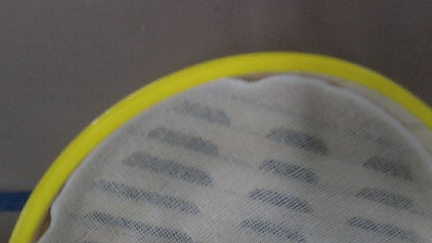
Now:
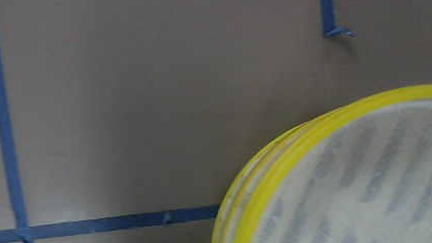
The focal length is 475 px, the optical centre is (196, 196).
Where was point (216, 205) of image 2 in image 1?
hidden
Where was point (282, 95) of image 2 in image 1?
[166, 33]
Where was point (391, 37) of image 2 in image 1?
out of view
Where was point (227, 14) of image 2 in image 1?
out of view
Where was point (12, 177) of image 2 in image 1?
out of view
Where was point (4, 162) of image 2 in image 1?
out of view
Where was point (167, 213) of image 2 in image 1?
out of view
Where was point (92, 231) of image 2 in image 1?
out of view
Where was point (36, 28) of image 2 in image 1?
out of view
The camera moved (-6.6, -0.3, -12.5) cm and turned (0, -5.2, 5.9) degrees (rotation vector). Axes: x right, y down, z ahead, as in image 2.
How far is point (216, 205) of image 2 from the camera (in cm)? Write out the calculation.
Match in image 1: hidden, so can't triangulate
Estimated depth: about 36.3 cm
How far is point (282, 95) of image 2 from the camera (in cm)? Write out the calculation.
Match in image 1: (166, 33)
Lens distortion: small
Corrected for the turn = (166, 33) rotated by (0, 5.2, -5.9) degrees = (193, 35)
Shift in x = 193 - 282 = -89 px
Pixels from centre = 193 - 196 = -3 px
Depth = (focal length * move right - pixels from centre * move ahead) / shift = (475 * (-6.6) - (-3) * (-12.5)) / (-89) = (-3135 - 37.5) / (-89) = -3172.5 / (-89) = 35.6 cm
